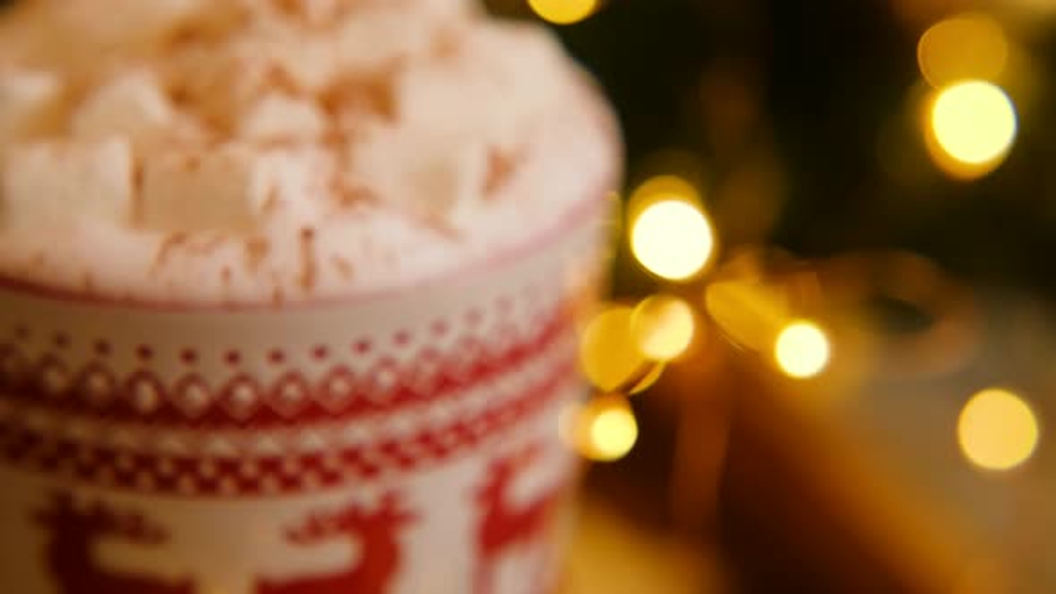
how long is the marshmallow seen at (221,186)
Answer in cm. Roughly is fine. Return JSON.
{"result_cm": 2}
Depth reading at the marshmallow seen at (221,186)? Answer in cm. Roughly is fine. Return JSON.
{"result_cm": 25}
